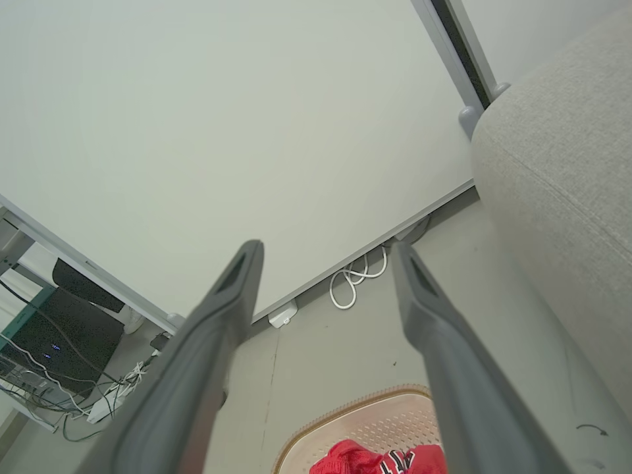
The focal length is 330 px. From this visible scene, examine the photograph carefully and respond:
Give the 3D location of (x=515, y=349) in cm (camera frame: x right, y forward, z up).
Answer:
(33.0, 51.4, -18.6)

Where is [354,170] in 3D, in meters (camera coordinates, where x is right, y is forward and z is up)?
(0.089, 0.738, 0.154)

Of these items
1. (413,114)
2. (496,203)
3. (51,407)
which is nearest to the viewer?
(496,203)

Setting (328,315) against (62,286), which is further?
(62,286)

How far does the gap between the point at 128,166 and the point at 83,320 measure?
1.537 m

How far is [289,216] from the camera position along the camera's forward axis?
2.637 feet

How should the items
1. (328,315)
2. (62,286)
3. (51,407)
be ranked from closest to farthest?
1. (328,315)
2. (51,407)
3. (62,286)

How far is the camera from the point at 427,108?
2.184 ft

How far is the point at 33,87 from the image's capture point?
634 mm

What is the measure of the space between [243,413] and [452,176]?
80.0 cm

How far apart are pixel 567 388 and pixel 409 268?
0.517m

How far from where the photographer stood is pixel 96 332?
1.882 m

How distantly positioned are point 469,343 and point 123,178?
32.99 inches

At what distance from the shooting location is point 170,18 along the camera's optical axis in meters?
0.574

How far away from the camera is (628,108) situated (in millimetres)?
231

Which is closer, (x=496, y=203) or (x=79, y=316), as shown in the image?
(x=496, y=203)

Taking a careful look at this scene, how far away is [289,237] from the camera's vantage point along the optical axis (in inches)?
32.97

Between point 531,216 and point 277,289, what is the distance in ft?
2.412

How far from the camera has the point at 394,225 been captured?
32.37 inches

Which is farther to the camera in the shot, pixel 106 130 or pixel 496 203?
pixel 106 130

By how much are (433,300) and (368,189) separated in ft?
2.317

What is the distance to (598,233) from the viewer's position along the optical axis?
0.701 ft

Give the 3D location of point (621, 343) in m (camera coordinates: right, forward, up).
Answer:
(0.209, 0.204, -0.073)
